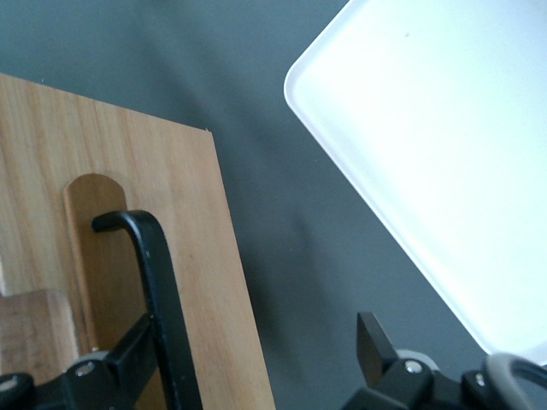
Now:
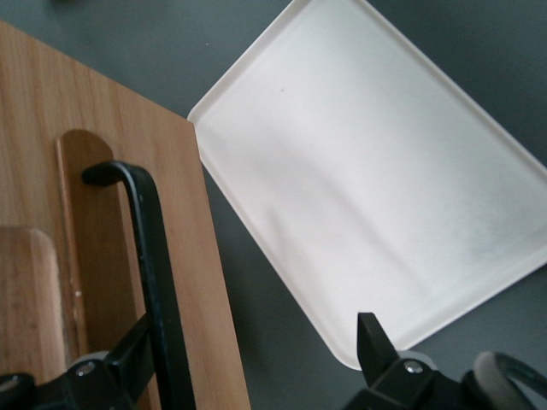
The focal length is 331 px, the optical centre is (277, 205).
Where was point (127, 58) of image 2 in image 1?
[209, 12]
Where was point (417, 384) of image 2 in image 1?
on the gripper
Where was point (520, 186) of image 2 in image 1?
out of view
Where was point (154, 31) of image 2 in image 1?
out of view
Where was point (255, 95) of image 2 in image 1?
[373, 43]
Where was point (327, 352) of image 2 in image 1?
[468, 342]
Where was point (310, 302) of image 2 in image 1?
[447, 286]
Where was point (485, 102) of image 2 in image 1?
out of view
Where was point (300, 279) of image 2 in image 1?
[434, 260]
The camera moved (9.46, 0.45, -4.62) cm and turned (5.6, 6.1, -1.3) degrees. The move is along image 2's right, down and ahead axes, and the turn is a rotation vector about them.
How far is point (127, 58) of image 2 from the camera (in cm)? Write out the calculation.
In image 1: (209, 12)
Lens distortion: small
Corrected for the turn = (209, 12) rotated by (-5.6, -6.1, 1.3) degrees = (180, 47)
Parallax in x = 180 - 127 = 53 px
Pixels from centre = 180 - 277 = -97 px
Depth = (focal length × move right - pixels from centre × move ahead) / parallax = (331 × 9.46 - (-97) × (-4.62)) / 53 = (3131.26 - 448.14) / 53 = 2683.12 / 53 = 50.6 cm
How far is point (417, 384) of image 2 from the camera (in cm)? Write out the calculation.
In image 1: it moves with the camera, so can't triangulate
Depth by eye ≈ 8.8 cm
